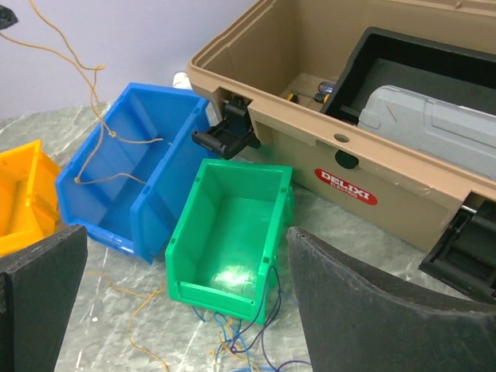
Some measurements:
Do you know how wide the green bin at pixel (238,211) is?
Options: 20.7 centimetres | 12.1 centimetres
12.1 centimetres
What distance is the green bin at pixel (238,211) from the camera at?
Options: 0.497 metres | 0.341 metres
0.497 metres
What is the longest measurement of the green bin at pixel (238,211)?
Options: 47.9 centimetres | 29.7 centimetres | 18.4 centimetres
18.4 centimetres
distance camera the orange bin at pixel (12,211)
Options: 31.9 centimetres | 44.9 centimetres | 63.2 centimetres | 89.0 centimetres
63.2 centimetres
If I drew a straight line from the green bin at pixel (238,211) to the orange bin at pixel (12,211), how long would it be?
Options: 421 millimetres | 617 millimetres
421 millimetres
